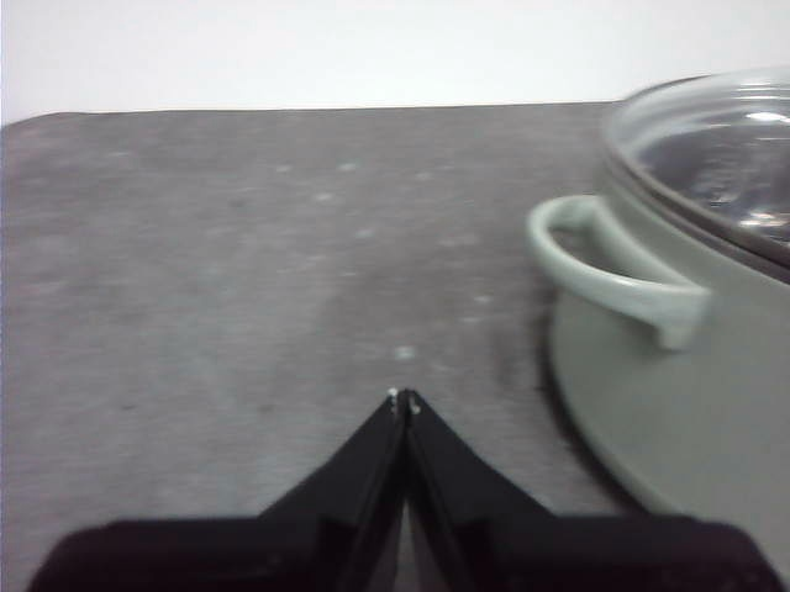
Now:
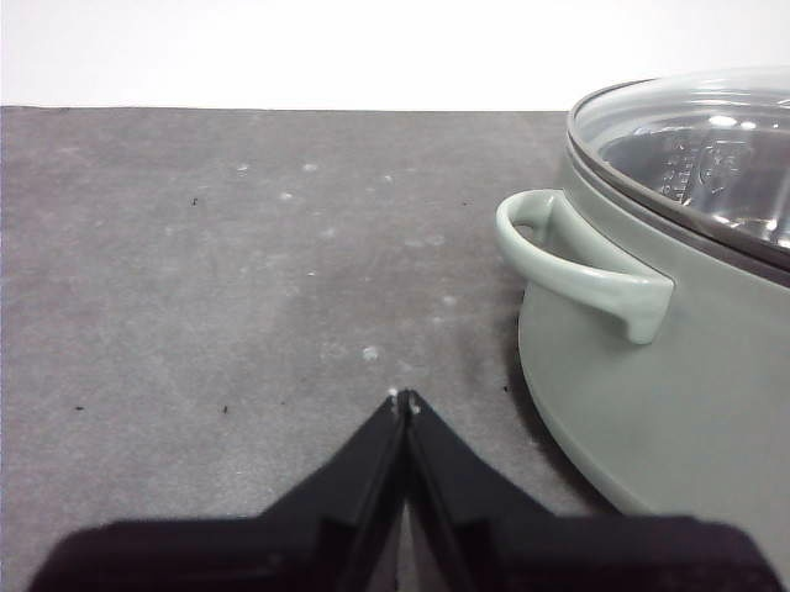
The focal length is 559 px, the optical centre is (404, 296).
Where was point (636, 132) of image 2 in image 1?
[675, 133]
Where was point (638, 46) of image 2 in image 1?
[683, 33]
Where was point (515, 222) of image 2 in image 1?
[548, 228]
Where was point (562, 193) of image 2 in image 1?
[598, 198]
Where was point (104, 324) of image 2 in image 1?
[152, 326]
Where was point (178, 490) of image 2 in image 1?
[221, 487]
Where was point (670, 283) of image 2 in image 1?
[704, 292]
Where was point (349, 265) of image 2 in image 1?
[385, 266]
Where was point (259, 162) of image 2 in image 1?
[298, 163]
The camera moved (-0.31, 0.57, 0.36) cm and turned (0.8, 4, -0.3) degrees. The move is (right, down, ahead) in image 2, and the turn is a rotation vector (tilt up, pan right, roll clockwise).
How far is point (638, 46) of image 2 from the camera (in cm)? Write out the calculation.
Same point in image 1: (683, 33)
Lens distortion: small
Without the rotation = (683, 33) rotated by (-0.8, -4, 0.3) degrees = (636, 52)
Shift in y = 52 - 46 = 6 px, too small to triangulate
Estimated depth ~ 71.6 cm
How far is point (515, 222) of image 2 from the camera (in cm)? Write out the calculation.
Same point in image 1: (548, 228)
Lens distortion: small
Without the rotation = (548, 228) rotated by (-0.8, -4, 0.3) degrees = (507, 238)
Shift in y = 238 - 222 = 16 px
Pixels from centre = 238 - 296 = -58 px
Depth = (focal length * move down - pixels from centre * move ahead) / shift = (559 * 0.57 - (-58) * 0.36) / 16 = (318.63 - (-20.88)) / 16 = 339.51 / 16 = 21.2 cm
